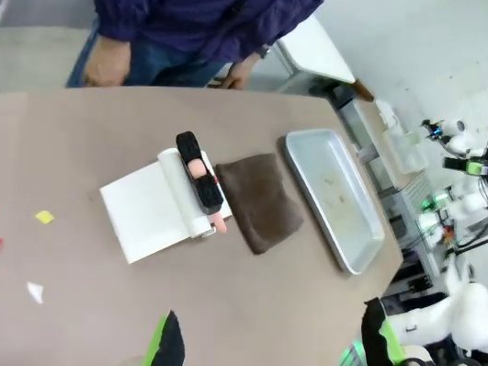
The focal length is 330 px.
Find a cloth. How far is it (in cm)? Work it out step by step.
Position in the image: (266, 215)
Opposite edges: (243, 159), (279, 242)
Size in pixels = √((279 - 243)² + (242 - 159)²) = 90 px
Physical size ≈ 16.1 cm
Depth = focal length × physical size / size in pixels = 330 × 16.1 / 90 = 59.0 cm
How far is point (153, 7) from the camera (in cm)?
50.2
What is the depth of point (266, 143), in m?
0.70
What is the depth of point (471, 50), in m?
2.53
